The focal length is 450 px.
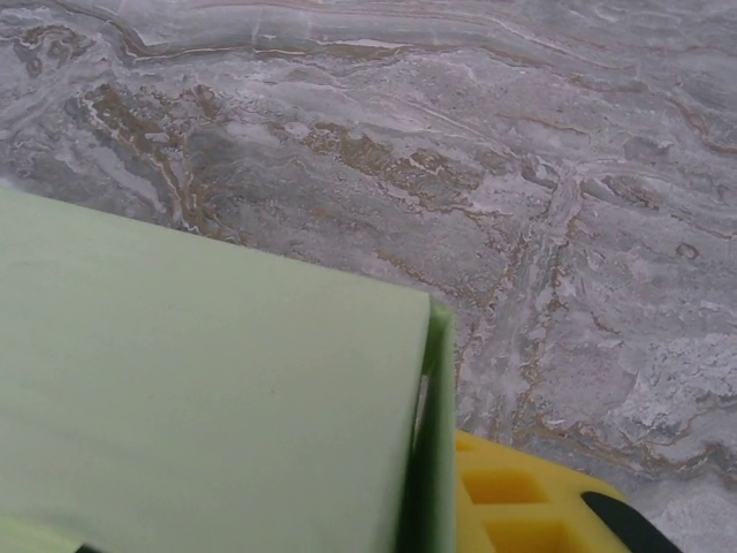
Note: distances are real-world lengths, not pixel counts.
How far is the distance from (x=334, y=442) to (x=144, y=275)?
5.5cm

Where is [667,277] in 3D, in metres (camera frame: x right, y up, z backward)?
(0.186, 0.000, -0.279)

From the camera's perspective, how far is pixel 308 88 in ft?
1.051

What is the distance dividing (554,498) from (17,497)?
7.3cm

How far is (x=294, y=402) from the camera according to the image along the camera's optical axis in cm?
7.7

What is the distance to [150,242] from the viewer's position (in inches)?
4.07

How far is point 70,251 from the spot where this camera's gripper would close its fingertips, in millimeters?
78

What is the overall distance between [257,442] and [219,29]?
1.163 feet

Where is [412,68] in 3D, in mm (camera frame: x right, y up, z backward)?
(32, 154, -330)

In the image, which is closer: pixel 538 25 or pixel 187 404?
pixel 187 404

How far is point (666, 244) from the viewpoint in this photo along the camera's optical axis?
0.943ft

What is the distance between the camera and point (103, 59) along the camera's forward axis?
0.322 m

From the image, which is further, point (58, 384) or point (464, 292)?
point (464, 292)

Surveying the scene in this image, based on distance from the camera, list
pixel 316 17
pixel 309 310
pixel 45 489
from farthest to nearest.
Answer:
pixel 316 17
pixel 309 310
pixel 45 489

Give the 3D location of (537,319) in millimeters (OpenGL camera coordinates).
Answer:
(99, -25, -267)

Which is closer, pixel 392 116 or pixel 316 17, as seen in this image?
pixel 392 116

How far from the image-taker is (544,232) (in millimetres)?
287

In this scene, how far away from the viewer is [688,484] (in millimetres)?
238

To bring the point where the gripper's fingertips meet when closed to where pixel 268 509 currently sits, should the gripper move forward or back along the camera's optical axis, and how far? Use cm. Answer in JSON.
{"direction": "back", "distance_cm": 3.3}

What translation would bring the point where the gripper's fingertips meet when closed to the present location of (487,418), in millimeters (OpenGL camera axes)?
(63, -42, -153)

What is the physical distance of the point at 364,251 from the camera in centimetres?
27.8

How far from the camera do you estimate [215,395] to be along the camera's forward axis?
0.248 feet

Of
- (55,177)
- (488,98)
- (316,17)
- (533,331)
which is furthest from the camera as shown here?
(316,17)

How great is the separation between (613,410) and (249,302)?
0.771 feet

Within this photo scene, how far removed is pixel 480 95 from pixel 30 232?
29.9 cm

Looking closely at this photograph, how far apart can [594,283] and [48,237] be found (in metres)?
0.275

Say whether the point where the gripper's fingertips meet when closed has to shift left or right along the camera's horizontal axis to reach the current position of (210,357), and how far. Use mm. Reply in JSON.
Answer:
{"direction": "left", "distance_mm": 30}
